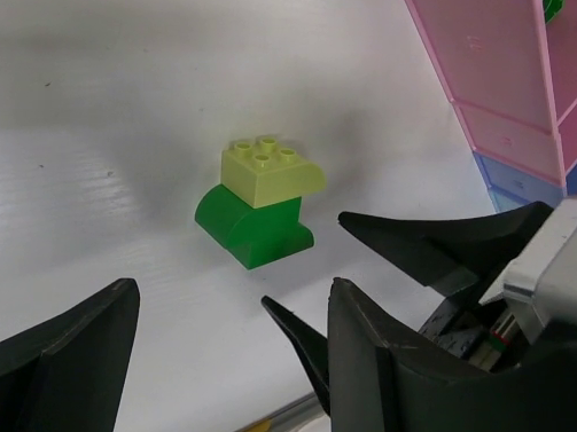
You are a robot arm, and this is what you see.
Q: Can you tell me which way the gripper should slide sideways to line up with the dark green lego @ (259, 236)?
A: right
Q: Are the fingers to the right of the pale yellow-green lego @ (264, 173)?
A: no
